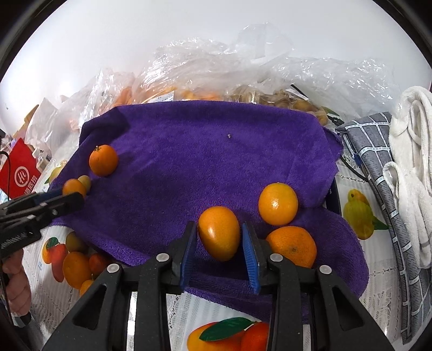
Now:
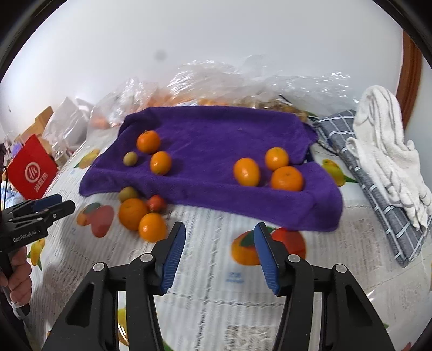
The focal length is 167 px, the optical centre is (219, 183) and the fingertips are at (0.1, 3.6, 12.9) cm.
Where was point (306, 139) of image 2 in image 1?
[330, 165]
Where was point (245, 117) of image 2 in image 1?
[238, 115]
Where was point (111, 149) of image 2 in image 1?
[64, 172]
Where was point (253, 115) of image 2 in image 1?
[250, 113]
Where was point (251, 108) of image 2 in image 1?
[249, 103]
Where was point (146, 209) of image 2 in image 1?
[88, 271]
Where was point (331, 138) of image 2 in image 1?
[363, 158]
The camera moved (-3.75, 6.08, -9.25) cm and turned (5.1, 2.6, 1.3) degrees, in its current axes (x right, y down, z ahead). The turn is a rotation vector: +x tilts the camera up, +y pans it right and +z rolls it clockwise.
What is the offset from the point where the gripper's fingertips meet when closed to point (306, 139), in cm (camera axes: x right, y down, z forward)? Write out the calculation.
Match in image 1: (330, 165)
Lens distortion: too large to triangulate
Estimated depth ~ 22.8 cm
Right of the camera ~ 13.6 cm
Down from the camera ~ -6.9 cm
Offset = (right, down, depth) - fingertips = (13.6, -6.9, 22.8) - (0.1, 3.6, 12.9) = (13.5, -10.5, 9.9) cm
Between the fingers? no
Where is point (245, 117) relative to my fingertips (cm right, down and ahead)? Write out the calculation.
Match in image 1: (238, 115)
Lens distortion: too large to triangulate
Estimated depth ~ 30.8 cm
Right of the camera ~ 5.2 cm
Down from the camera ~ -13.2 cm
Offset = (right, down, depth) - fingertips = (5.2, -13.2, 30.8) - (0.1, 3.6, 12.9) = (5.1, -16.8, 17.9) cm
Between the fingers? no
